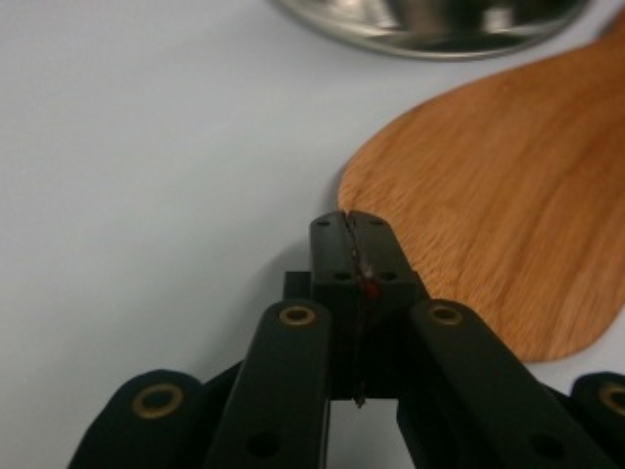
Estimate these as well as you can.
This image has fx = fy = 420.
quick check: the point at [415, 315] or the paddle seen at [526, 217] closer to cam?

The point at [415, 315]

Depth of the point at [305, 53] from the viewer? [cm]

About 15.4 cm

how far away is the point at [180, 284] from the camera in this shot
[cm]

About 11.3 cm

What depth does the camera see the point at [213, 305] at? [cm]

About 11.0 cm

Compute the depth of the point at [206, 352] in camera coordinates. [cm]

About 10.5 cm

Tell me how far it is between the point at [305, 53] and the paddle seen at [526, 217]. [cm]

About 9.5 cm

